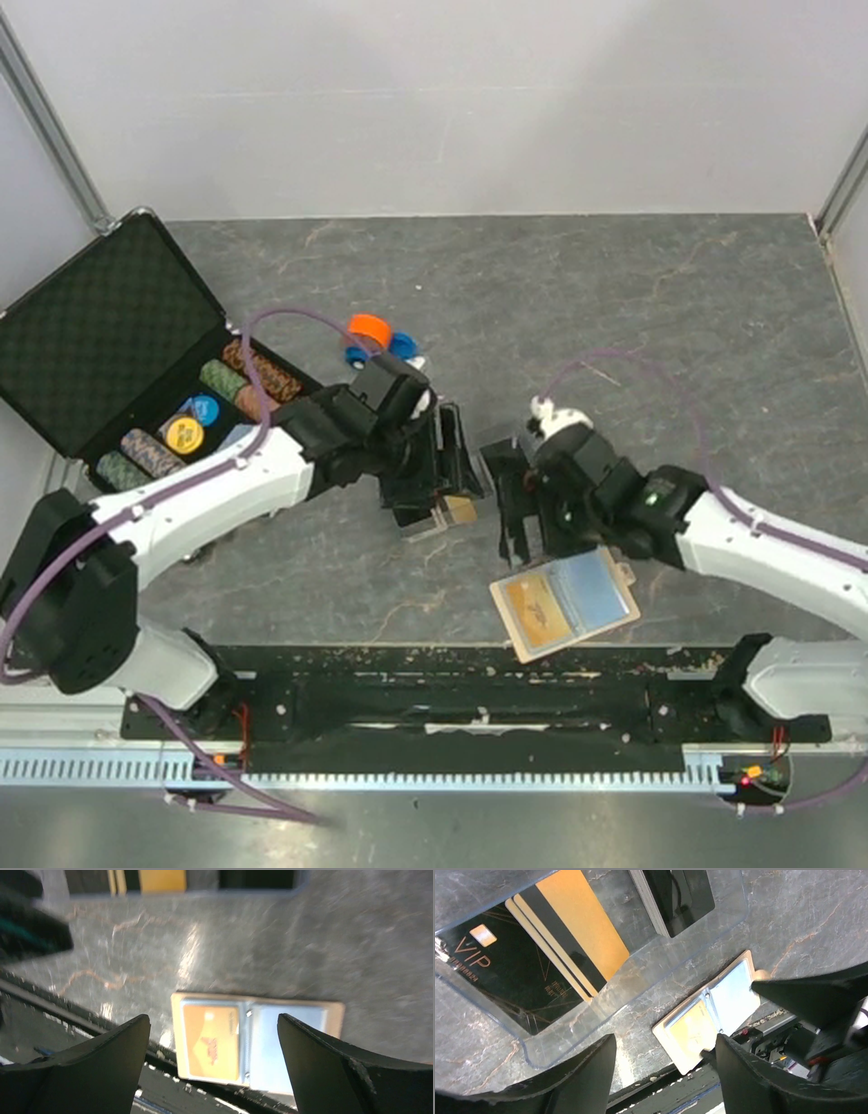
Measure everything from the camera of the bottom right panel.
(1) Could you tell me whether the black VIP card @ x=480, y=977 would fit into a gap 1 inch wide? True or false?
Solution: False
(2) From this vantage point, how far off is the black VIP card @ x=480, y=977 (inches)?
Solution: About 6.0 inches
